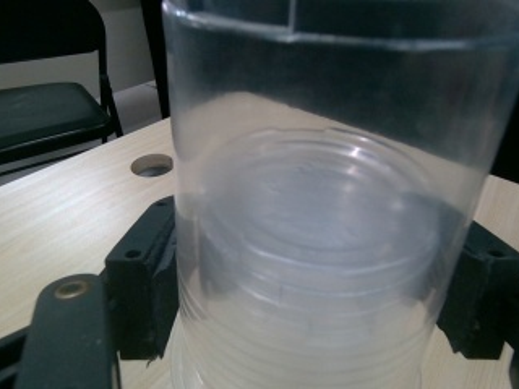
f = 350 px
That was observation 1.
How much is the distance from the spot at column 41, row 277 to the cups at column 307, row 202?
28.5 centimeters
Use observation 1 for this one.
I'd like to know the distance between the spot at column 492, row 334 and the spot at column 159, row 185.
34.1 centimeters
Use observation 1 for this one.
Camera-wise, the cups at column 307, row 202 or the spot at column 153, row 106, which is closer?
The cups at column 307, row 202
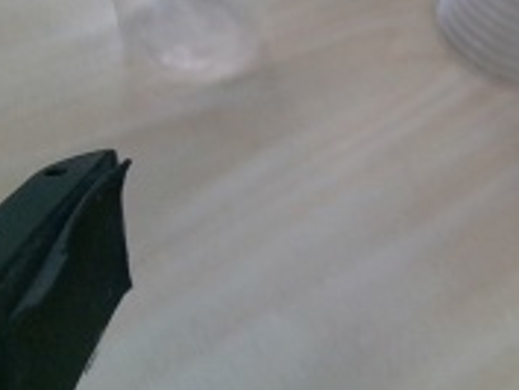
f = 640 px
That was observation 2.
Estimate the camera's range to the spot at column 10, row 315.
6.8 centimeters
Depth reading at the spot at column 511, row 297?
17.9 centimeters
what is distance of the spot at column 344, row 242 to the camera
18.4 centimeters
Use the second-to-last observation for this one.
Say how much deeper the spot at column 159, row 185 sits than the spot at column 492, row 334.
30.3 centimeters
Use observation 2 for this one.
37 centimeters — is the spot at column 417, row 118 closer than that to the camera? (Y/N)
Y
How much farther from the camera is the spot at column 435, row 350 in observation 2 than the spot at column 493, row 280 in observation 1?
10.2 centimeters
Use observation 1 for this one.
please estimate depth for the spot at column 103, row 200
35.0 centimeters
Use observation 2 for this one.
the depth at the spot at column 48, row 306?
7.5 centimeters
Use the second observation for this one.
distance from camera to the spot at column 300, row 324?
17.0 centimeters
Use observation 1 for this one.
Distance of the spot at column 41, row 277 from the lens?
27.1 centimeters
